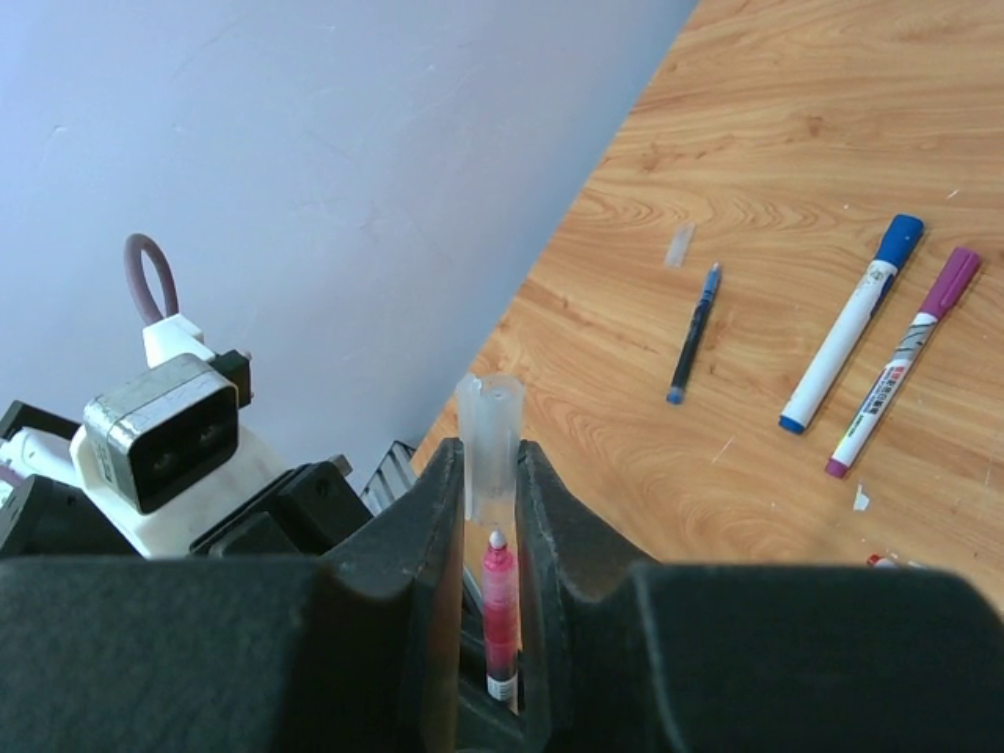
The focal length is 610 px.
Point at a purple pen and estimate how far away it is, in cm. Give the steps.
Position in the image: (960, 267)
Edges: (832, 474), (971, 251)
Apparent size = sqrt((971 - 832)^2 + (474 - 251)^2) = 263 px
Actual size ≈ 13.8 cm
Distance from the camera = focal length * actual size / apparent size = 610 * 13.8 / 263 = 32.0 cm
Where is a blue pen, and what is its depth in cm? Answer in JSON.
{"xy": [702, 312], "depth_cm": 46.2}
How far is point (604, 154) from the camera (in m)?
0.721
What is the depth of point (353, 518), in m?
0.230
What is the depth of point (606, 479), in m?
0.471
